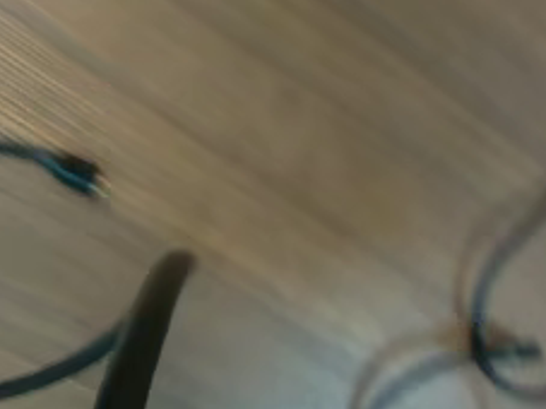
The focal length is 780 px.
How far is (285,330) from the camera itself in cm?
42.1

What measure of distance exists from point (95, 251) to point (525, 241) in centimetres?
26.3

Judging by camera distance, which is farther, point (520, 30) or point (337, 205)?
point (520, 30)

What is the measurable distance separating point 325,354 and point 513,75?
194 millimetres

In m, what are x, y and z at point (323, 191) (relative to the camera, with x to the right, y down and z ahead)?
(0.024, -0.007, 0.426)

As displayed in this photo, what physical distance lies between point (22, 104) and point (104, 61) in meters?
0.04

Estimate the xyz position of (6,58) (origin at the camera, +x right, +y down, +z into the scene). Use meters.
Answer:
(-0.121, -0.067, 0.340)

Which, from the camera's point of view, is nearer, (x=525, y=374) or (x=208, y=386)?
(x=208, y=386)

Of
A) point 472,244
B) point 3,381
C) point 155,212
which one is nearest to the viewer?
point 3,381

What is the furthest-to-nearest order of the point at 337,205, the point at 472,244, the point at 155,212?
the point at 472,244
the point at 337,205
the point at 155,212

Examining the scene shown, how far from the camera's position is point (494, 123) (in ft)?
1.57

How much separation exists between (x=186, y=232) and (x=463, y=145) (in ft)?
0.57

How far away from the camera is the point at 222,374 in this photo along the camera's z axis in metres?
0.40

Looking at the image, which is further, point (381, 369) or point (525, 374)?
point (525, 374)

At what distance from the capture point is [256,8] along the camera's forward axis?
0.40 meters

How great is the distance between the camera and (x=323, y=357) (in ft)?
1.42

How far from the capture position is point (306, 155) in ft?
1.38

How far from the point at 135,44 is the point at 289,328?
16.8 centimetres

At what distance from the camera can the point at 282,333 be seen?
0.42m

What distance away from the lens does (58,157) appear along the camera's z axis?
35.5cm

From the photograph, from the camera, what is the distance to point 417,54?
17.68 inches

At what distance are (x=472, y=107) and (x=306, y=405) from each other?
0.628 feet

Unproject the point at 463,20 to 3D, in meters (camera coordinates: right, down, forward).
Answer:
(0.102, -0.102, 0.463)
